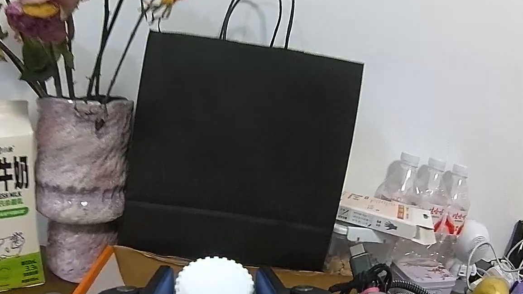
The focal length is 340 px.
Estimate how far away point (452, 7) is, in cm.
42.2
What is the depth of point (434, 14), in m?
0.428
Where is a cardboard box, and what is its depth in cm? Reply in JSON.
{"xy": [397, 219], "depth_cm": 39.0}
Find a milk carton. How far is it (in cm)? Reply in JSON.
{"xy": [4, 133], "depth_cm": 32.4}
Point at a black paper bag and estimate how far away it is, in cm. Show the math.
Position in the image: (243, 133)
Opposite edges: (132, 138), (346, 169)
Span in pixels = √((346 − 132)² + (169 − 138)²) = 216 px
True span ≈ 25.0 cm
Depth = focal length × true span / span in pixels = 340 × 25.0 / 216 = 39.4 cm
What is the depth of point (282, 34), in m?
0.447
